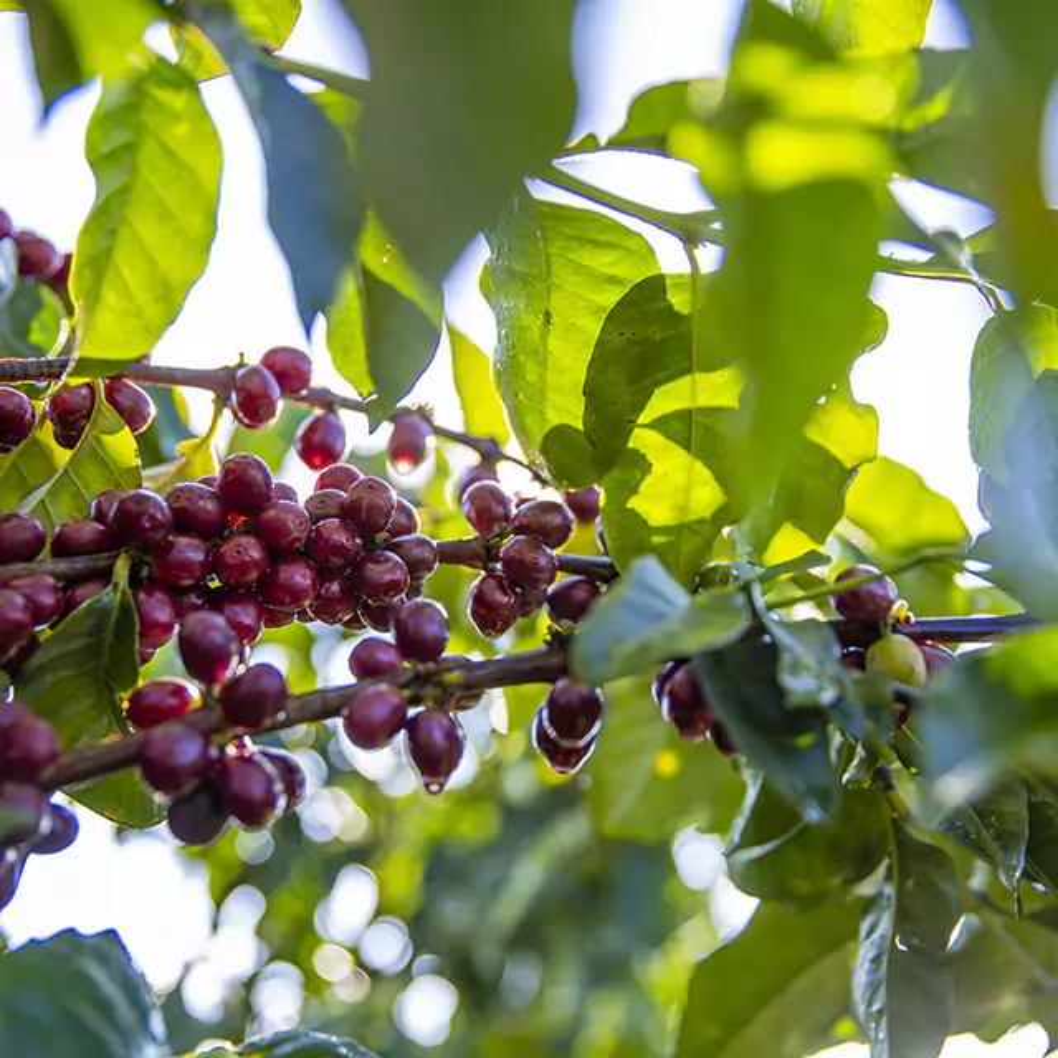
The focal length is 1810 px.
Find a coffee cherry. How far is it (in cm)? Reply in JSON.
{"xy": [435, 748], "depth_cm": 36.7}
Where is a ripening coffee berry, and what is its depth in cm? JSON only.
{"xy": [374, 716], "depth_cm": 35.7}
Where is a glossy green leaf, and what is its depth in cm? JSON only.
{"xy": [144, 215], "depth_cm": 40.0}
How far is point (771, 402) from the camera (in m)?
0.293
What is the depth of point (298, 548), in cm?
41.2
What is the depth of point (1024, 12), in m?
0.294
